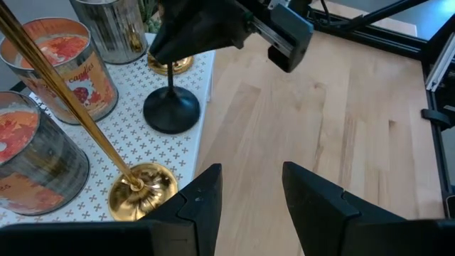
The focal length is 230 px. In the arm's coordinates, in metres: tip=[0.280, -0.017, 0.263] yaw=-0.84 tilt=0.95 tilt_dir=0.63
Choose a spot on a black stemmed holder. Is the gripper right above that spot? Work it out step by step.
Black stemmed holder: pixel (171, 109)
Going straight down, the gripper lands at: (211, 248)
Offset right in the picture ~ -0.063 m
Offset up in the picture ~ 0.123 m
Picture right, in the arm's axes = (cos(yaw), sin(yaw)) = (cos(-0.84), sin(-0.84)) = (0.667, -0.745)
Picture up, in the arm's axes = (-sin(yaw), cos(yaw)) = (0.745, 0.667)
Move = offset right * picture right + offset up * picture up = -0.063 * (0.667, -0.745) + 0.123 * (0.745, 0.667) = (0.050, 0.129) m
New position = tip + move = (0.280, -0.017) + (0.050, 0.129) = (0.330, 0.112) m
Length of the move = sqrt(0.050**2 + 0.129**2) = 0.138 m
Lined up (within 0.02 m)? 0.138 >= 0.02, so no
